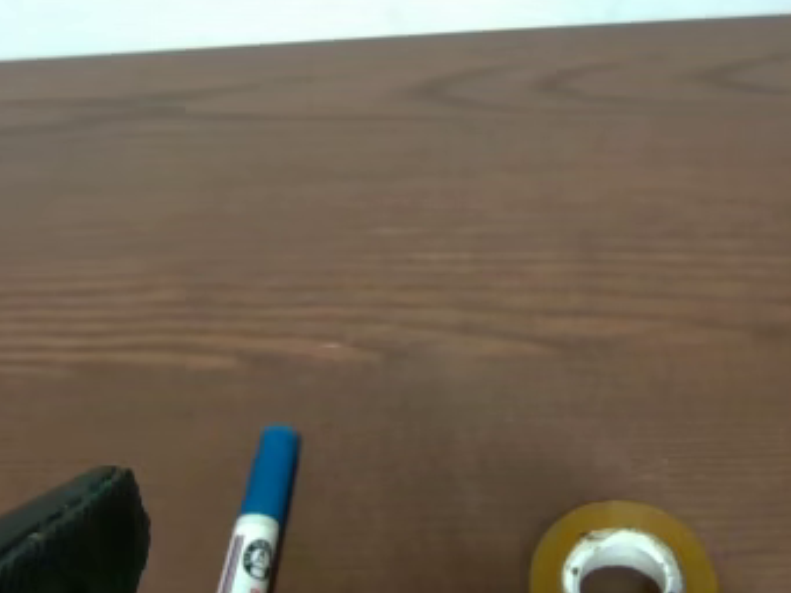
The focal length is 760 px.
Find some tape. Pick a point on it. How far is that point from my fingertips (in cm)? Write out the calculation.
Where the fingertips would meet: at (480, 514), depth: about 9.5 cm
Tape: at (618, 533), depth: about 23.9 cm
Forward = object depth - fingertip depth = 23.9 - 9.5 = 14.4 cm
Right of the fingertips: about 4.2 cm
Down from the fingertips: about 5.7 cm
Total distance = sqrt(forward^2 + right^2 + down^2) = sqrt(14.4^2 + 4.2^2 + 5.7^2) = 16.0 cm
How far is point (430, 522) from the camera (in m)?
0.27
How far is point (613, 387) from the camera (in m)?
0.31
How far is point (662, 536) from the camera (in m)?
0.24
